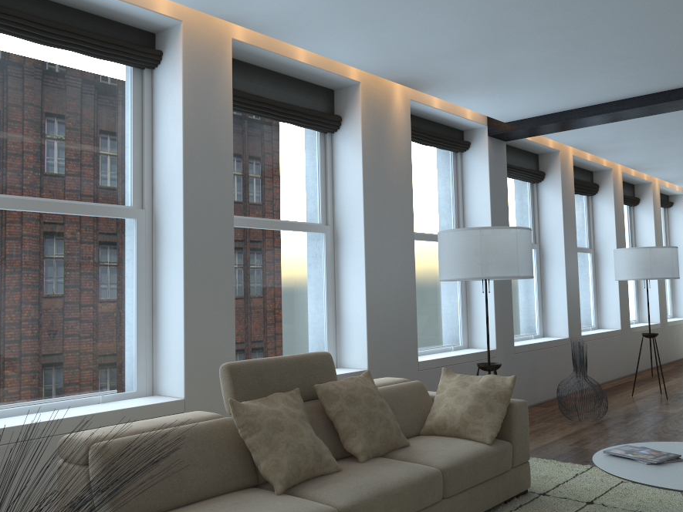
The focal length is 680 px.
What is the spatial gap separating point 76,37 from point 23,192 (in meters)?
0.95

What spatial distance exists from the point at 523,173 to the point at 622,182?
112 inches

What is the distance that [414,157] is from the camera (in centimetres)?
674

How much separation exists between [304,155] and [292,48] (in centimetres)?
91

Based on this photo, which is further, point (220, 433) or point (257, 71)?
point (257, 71)

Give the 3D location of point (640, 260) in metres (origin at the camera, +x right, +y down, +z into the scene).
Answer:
(3.38, 0.05, 7.71)

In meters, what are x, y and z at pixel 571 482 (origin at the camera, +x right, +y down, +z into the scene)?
(1.50, 1.48, 4.48)

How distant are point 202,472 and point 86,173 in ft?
6.61

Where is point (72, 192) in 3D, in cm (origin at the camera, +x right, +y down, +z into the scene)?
(-158, -38, 404)

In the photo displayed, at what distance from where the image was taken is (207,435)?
3195 mm

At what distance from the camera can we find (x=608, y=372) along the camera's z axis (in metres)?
9.30

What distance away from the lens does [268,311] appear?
5119mm

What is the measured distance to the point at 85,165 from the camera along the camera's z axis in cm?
411

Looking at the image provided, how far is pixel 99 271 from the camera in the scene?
4112mm

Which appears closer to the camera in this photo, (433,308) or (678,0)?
(678,0)

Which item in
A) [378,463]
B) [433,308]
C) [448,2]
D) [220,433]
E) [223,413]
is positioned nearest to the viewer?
[220,433]

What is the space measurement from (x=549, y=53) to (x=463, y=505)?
321cm

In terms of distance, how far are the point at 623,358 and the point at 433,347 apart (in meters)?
4.48

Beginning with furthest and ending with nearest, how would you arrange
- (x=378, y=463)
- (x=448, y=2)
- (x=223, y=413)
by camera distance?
1. (x=223, y=413)
2. (x=448, y=2)
3. (x=378, y=463)

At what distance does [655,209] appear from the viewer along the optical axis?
11334 mm

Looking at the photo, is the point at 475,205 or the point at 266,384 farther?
the point at 475,205

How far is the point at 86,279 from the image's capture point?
159 inches

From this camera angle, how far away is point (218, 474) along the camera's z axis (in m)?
3.12
